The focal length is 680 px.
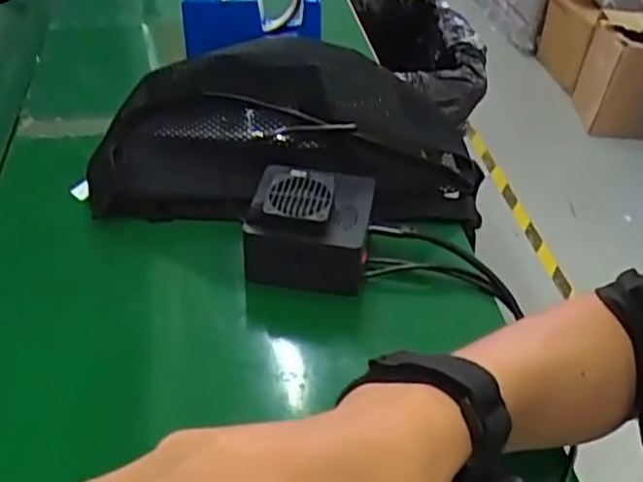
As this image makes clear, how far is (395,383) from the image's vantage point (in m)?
0.251

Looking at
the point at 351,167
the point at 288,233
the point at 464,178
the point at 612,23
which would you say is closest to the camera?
the point at 288,233

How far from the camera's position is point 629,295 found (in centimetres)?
35.6

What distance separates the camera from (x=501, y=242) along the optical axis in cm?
164.8

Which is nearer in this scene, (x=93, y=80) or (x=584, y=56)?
(x=93, y=80)

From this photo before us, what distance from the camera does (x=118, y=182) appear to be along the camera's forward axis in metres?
0.486

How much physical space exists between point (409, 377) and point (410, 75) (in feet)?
2.874

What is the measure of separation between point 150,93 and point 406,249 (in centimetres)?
21.4

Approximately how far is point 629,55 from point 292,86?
5.711 ft

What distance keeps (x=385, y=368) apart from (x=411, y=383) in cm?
1.5

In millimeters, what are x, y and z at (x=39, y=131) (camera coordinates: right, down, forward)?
(-241, -93, 580)

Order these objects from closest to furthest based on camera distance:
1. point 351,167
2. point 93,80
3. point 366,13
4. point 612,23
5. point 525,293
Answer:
1. point 351,167
2. point 93,80
3. point 366,13
4. point 525,293
5. point 612,23

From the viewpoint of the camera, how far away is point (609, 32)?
85.26 inches

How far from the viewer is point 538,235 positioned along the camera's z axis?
169.2 centimetres

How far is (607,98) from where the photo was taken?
201.6 centimetres

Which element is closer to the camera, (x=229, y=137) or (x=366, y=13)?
(x=229, y=137)

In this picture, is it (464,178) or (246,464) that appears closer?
(246,464)

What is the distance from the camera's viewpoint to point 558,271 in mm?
1639

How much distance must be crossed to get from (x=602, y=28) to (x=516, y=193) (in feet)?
2.682

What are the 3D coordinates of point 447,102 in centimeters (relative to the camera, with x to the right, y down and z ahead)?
(20.6, -22.7, 111.3)

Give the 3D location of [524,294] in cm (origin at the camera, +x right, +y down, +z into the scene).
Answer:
(49.6, 13.2, 166.5)

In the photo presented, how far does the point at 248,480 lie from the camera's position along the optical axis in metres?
0.161

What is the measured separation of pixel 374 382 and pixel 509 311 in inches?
8.34
